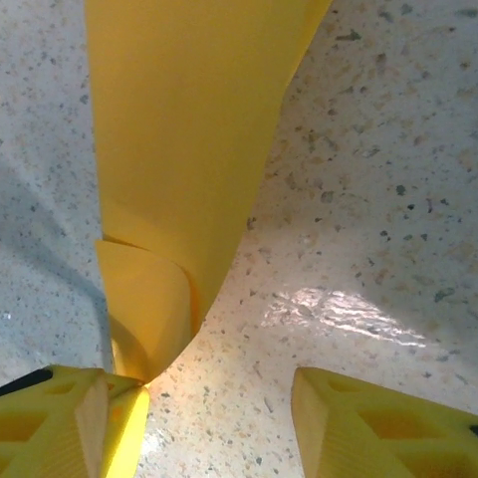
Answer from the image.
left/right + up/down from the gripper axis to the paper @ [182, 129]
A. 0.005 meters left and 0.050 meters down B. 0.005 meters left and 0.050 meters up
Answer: B. 0.005 meters left and 0.050 meters up
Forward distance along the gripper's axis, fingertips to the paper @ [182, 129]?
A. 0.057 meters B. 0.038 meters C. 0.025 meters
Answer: A. 0.057 meters
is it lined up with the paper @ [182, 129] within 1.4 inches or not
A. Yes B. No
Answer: B. No
